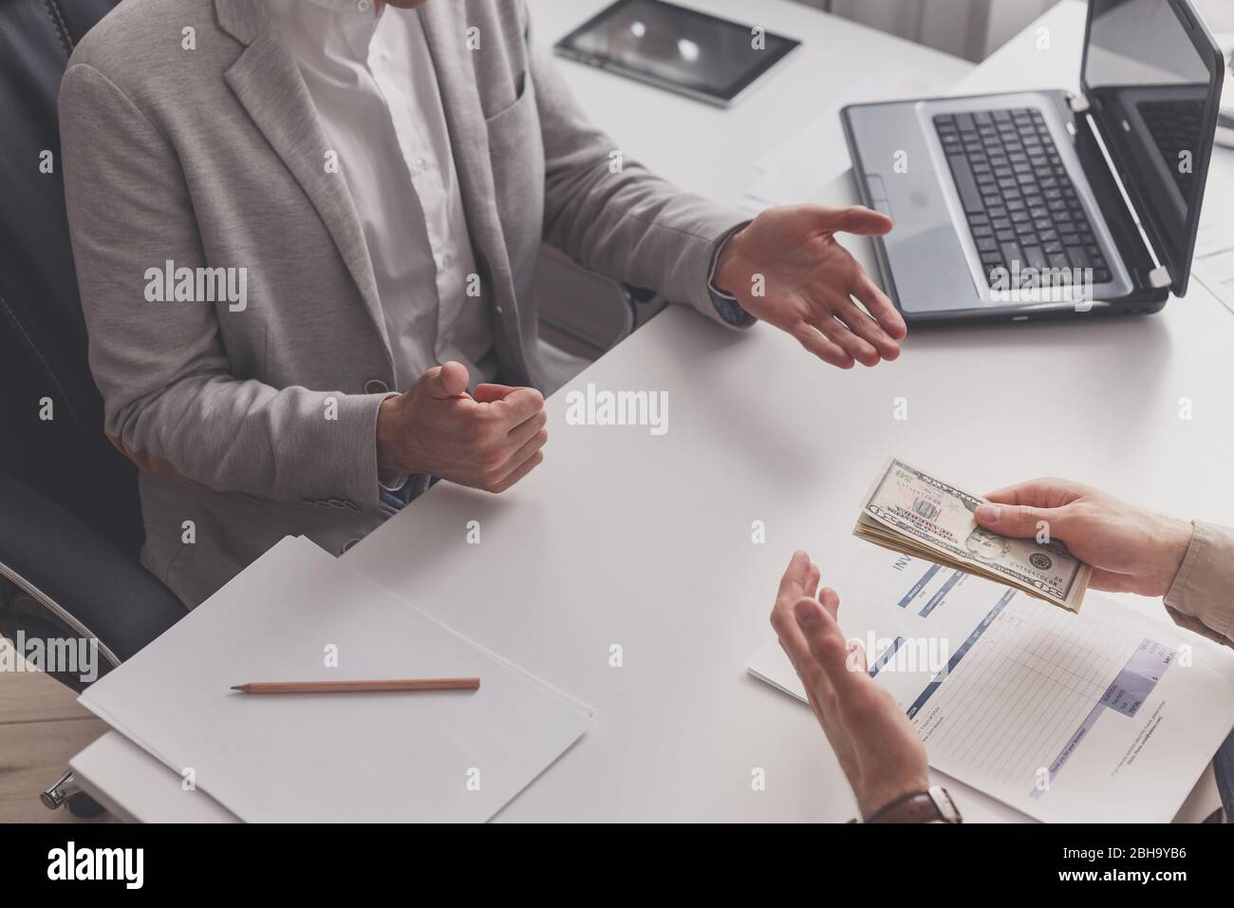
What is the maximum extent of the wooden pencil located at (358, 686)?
It comes to about 0.18m.
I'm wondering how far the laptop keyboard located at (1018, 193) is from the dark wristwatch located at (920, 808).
I'd say 0.75m.
